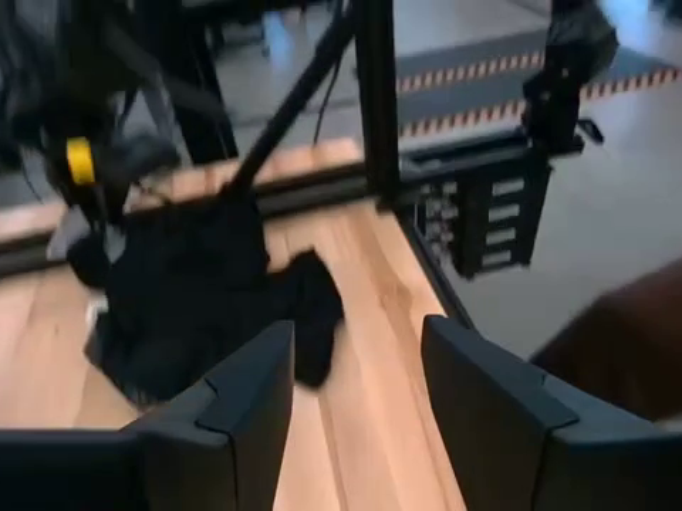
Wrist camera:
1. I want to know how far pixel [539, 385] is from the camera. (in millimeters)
71
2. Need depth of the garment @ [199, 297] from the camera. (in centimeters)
43.6
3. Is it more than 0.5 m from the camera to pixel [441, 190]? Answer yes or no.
yes
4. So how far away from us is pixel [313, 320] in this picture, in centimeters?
45.2
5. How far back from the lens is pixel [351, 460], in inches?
14.2
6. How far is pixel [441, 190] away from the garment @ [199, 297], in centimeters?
36.7
